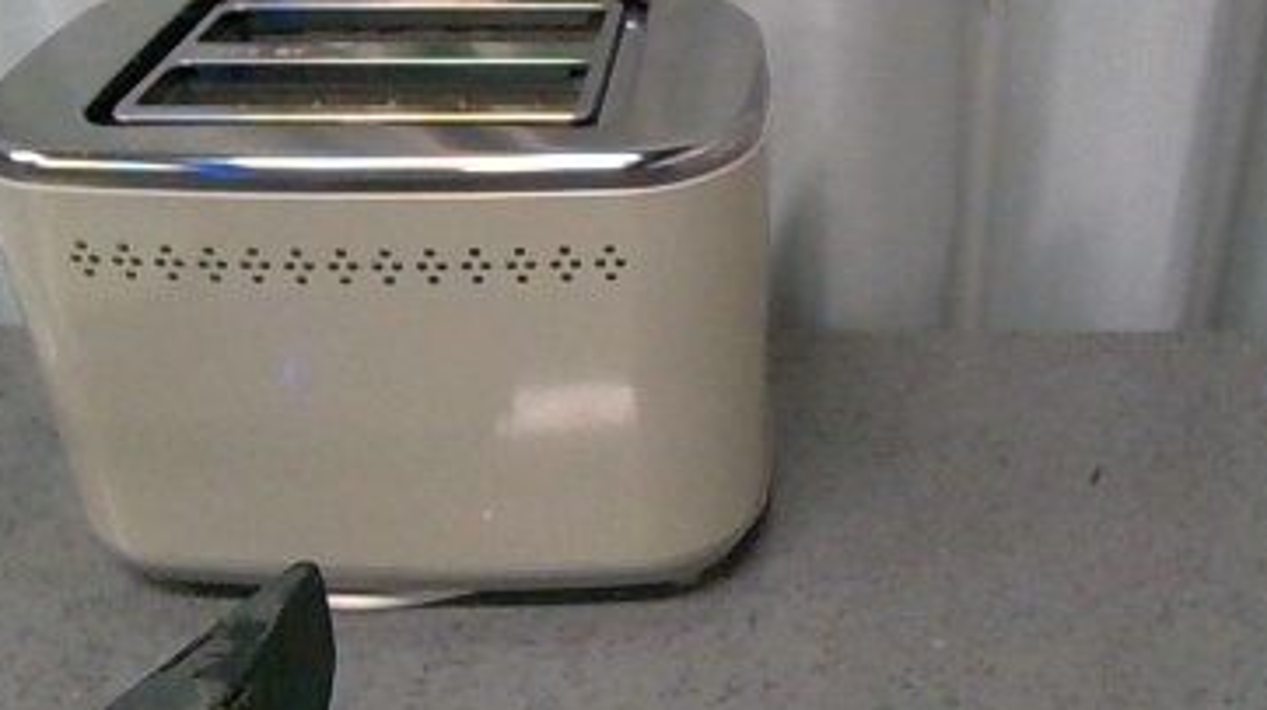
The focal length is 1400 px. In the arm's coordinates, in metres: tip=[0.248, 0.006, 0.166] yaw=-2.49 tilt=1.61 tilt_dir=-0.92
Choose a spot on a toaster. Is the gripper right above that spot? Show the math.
Toaster: at (393, 313)
Spot straight below the gripper: below the image
Offset right in the image ≈ -0.124 m
Offset up in the image ≈ 0.293 m
Image right, in the arm's axes = (cos(yaw), sin(yaw)) = (cos(-2.49), sin(-2.49)) = (-0.795, -0.606)
Image up, in the arm's axes = (-sin(yaw), cos(yaw)) = (0.606, -0.795)
Move = offset right × image right + offset up × image up = -0.124 × (-0.795, -0.606) + 0.293 × (0.606, -0.795) = (0.276, -0.158) m
Target = tip + move = (0.248, 0.006) + (0.276, -0.158) = (0.524, -0.152) m
Length of the move = √(0.276² + (-0.158)²) = 0.318 m
Lined up (within 0.02 m)? 0.318 ≥ 0.02, so no
